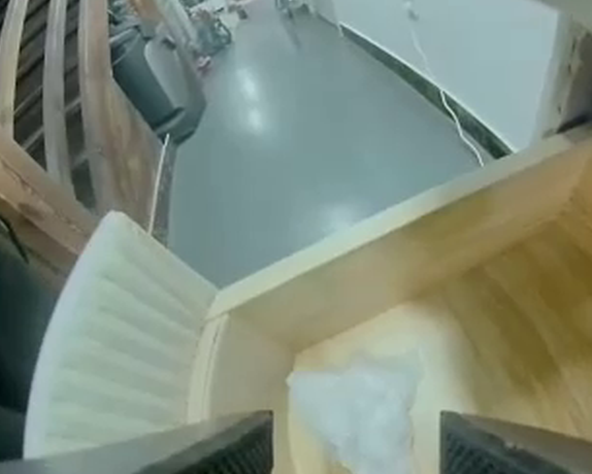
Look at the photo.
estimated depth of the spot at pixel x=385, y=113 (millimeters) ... 1207
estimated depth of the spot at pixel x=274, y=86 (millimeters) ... 1663
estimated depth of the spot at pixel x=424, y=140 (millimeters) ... 1036
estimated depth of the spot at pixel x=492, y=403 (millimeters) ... 150
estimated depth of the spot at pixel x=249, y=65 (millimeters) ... 2014
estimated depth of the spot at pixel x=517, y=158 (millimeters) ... 145
